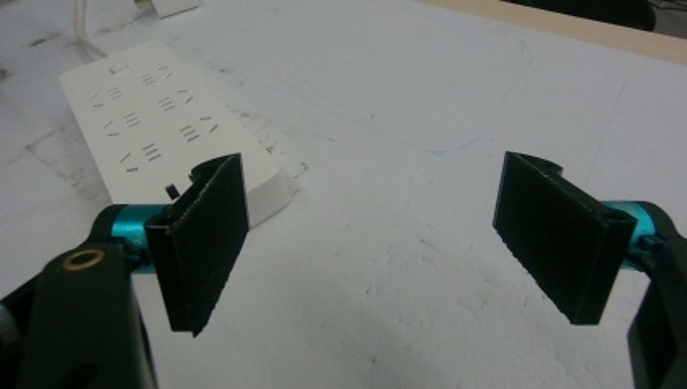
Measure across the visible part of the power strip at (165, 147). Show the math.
Real size ≈ 9.1 cm
Endpoints: (112, 197), (217, 101)
Apparent size = √((217 − 112)² + (197 − 101)²) = 142 px
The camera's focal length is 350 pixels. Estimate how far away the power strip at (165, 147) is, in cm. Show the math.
Depth = focal length × real size ÷ apparent size = 350 × 9.1 ÷ 142 = 22.4 cm
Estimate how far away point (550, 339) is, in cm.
16.0
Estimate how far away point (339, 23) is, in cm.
36.5
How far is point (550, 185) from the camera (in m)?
0.09
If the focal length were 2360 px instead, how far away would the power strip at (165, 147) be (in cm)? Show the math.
Depth = focal length × real size ÷ apparent size = 2360 × 9.1 ÷ 142 = 151.2 cm
